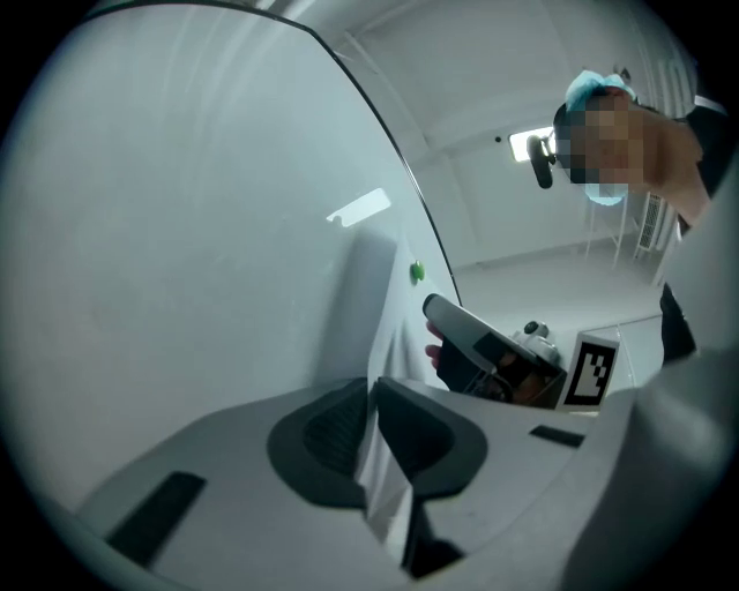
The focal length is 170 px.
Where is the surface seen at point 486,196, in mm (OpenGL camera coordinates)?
(1269, 1082, -1562)

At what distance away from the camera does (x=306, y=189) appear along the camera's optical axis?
10.4cm

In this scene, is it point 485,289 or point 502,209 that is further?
point 485,289

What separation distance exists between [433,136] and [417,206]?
175.6cm

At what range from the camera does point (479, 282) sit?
92.05 inches

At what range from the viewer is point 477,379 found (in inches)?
6.17

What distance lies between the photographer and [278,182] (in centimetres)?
8.7

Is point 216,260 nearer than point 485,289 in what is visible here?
Yes

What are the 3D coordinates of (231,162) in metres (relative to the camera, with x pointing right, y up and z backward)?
(-0.073, 0.070, -0.063)

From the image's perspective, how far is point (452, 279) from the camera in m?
0.45

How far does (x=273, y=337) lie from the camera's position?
7.8 centimetres

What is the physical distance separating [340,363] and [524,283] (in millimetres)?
2793

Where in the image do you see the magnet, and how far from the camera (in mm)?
(417,271), 217 mm

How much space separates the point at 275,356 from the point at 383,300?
0.10 meters

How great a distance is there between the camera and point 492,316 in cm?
198.0

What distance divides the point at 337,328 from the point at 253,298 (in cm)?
6.4

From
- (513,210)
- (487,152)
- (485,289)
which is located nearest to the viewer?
(487,152)

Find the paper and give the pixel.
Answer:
(387, 336)

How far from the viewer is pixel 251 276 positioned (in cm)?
7.3
